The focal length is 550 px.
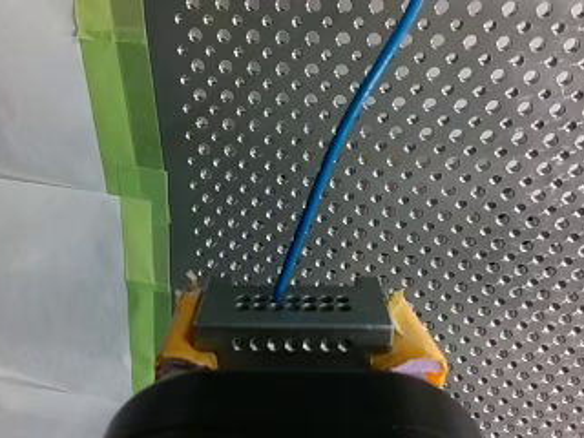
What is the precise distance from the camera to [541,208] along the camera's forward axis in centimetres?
39.0

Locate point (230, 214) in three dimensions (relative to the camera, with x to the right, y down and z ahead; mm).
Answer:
(-48, -4, 431)

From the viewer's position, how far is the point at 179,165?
419 millimetres

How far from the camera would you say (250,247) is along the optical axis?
441 millimetres

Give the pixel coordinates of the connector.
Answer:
[294, 316]

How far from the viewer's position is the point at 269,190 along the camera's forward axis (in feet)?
1.375

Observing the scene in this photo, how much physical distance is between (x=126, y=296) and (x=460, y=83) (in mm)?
326

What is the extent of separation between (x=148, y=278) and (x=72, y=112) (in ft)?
0.488

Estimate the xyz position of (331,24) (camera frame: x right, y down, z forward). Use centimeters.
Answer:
(2.5, -12.5, 35.9)

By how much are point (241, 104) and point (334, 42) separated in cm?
7.7

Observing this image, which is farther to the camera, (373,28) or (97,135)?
(97,135)

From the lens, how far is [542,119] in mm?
364

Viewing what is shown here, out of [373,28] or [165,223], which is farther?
[165,223]

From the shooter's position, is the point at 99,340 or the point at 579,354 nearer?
the point at 579,354

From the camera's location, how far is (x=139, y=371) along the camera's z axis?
0.522m

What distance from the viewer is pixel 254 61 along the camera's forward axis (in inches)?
14.81

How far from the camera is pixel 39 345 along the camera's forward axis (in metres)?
0.544
